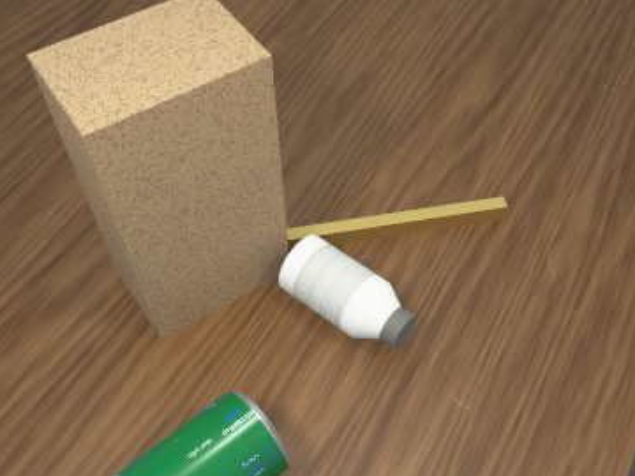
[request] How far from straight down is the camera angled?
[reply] 38 degrees
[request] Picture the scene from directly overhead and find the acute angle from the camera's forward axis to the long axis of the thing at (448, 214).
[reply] 81 degrees
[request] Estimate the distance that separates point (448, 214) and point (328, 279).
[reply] 0.14 m
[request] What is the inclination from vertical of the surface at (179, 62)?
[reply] 90 degrees
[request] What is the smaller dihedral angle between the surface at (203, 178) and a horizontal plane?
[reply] 90 degrees
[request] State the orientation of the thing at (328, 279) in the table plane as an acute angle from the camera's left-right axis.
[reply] 40 degrees
